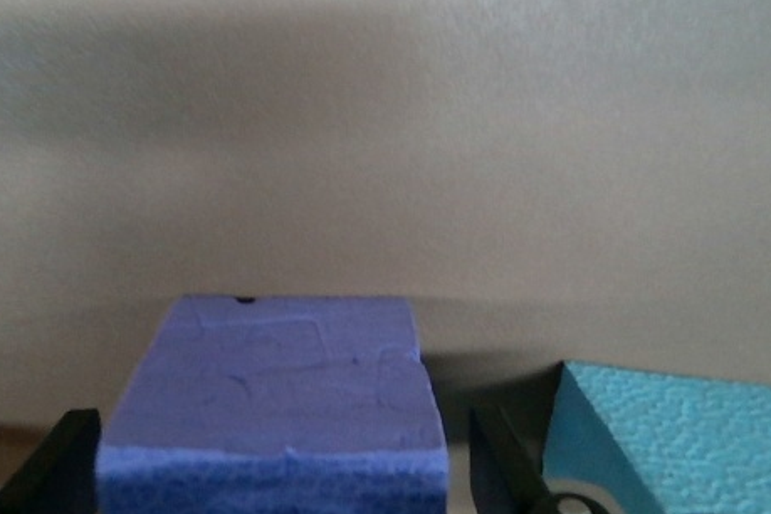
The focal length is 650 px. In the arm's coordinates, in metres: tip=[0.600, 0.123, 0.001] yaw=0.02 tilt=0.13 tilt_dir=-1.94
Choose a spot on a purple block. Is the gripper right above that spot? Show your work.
Purple block: at (272, 430)
Going straight down, the gripper lands at: (288, 410)
Gap right in the image ~ 0.004 m
Gap up in the image ~ 0.028 m (measured in the arm's xy plane; from this camera angle, the point appears below the landing spot)
Image right, in the arm's axes = (cos(yaw), sin(yaw)) = (cos(0.02), sin(0.02)) = (1.000, 0.020)
Image up, in the arm's axes = (-sin(yaw), cos(yaw)) = (-0.020, 1.000)
Move = gap right * image right + gap up * image up = 0.004 * (1.000, 0.020) + 0.028 * (-0.020, 1.000) = (0.003, 0.028) m
Goal = tip + move = (0.600, 0.123) + (0.003, 0.028) = (0.603, 0.151) m
Length of the move = sqrt(0.003**2 + 0.028**2) = 0.028 m
Lined up (within 0.02 m)? 0.028 >= 0.02, so no
